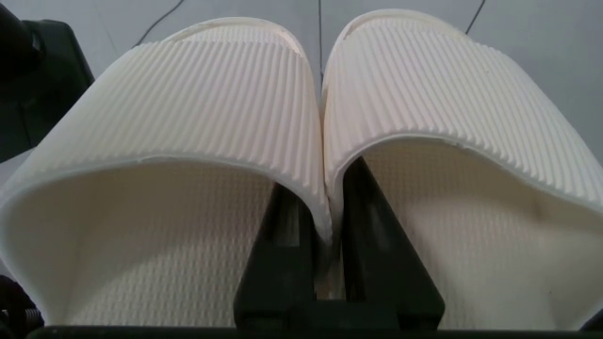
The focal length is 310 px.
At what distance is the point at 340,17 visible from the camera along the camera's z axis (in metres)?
0.364

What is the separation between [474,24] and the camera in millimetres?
367

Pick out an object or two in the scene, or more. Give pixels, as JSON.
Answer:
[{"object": "white slippers", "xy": [188, 141]}]

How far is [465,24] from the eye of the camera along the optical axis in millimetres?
370
